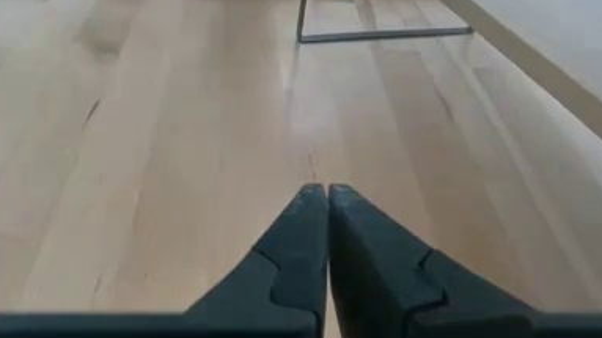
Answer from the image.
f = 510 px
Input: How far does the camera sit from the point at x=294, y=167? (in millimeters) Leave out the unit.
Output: 362
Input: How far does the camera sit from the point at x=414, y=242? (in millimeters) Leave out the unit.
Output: 79
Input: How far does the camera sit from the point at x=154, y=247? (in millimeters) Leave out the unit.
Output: 296
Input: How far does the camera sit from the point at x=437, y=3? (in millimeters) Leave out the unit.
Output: 604
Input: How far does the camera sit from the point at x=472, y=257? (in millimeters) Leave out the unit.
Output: 322
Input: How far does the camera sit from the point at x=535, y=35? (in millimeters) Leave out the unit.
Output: 228
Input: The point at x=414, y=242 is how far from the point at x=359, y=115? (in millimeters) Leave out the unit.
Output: 343
